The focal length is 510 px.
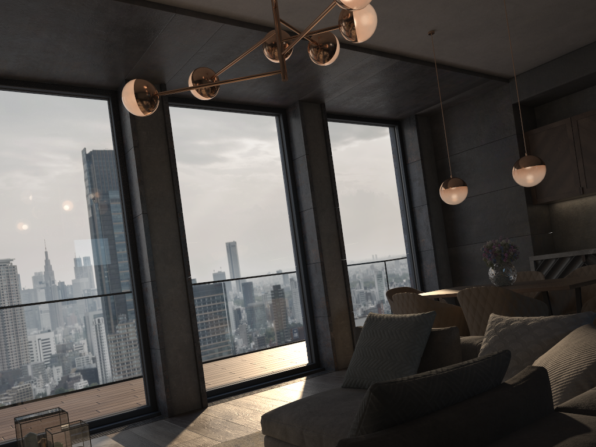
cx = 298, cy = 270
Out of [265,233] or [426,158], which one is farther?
[426,158]

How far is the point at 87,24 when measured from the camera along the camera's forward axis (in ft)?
11.8

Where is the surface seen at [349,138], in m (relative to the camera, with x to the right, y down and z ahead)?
(0.65, -1.67, 6.47)

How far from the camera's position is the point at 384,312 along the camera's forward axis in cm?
654

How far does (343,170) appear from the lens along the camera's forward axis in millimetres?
6363

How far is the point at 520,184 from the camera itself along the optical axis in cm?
394

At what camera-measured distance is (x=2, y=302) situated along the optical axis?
4.09m

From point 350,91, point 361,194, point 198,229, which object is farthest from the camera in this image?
point 361,194

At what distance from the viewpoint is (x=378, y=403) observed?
1.16m

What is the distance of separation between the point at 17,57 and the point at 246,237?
2.56m

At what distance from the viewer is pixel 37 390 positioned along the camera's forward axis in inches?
165

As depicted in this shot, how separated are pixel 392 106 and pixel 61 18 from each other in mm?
3998

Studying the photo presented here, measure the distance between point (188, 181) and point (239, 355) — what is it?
6.00 ft

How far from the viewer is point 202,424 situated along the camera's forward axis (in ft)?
13.5

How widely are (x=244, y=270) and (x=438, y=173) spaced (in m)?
3.21

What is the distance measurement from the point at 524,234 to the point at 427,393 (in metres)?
5.43

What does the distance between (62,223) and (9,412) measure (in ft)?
5.19

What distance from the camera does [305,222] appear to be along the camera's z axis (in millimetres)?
5779

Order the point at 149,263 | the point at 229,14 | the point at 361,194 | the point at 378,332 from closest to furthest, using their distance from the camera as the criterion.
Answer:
the point at 378,332 < the point at 229,14 < the point at 149,263 < the point at 361,194

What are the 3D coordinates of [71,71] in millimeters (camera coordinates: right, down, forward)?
(-1879, -1651, 4270)

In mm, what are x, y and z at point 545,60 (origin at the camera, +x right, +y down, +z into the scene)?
(2700, -2293, 5603)

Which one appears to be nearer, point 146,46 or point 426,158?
point 146,46
